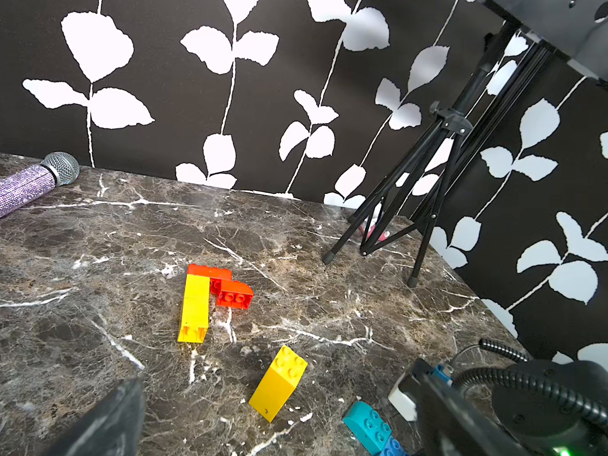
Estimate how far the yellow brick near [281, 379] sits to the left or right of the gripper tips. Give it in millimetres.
Right 6 millimetres
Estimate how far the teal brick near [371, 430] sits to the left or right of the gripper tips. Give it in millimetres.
Right 113 millimetres
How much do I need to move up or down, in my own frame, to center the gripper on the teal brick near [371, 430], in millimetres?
Down 269 millimetres
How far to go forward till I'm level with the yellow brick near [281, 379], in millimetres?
~134 millimetres
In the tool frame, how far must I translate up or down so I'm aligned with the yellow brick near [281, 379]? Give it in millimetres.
Down 175 millimetres
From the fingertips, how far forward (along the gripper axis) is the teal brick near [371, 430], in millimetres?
~142 millimetres
